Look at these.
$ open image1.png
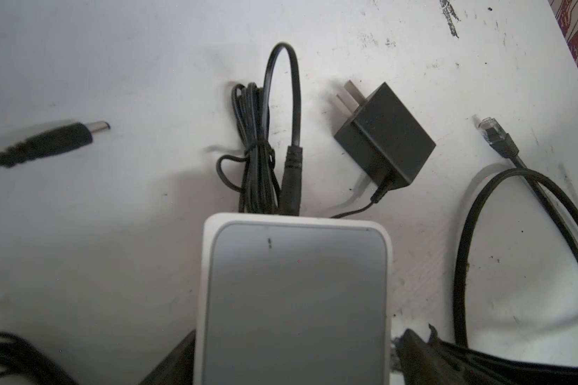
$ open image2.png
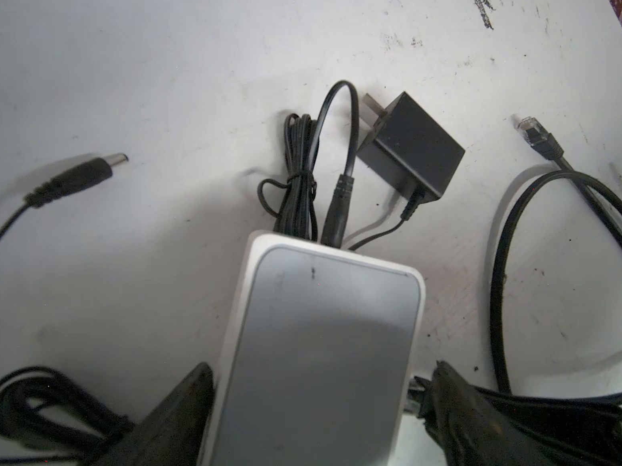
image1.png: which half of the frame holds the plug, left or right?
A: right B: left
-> A
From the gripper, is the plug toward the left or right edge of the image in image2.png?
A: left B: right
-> A
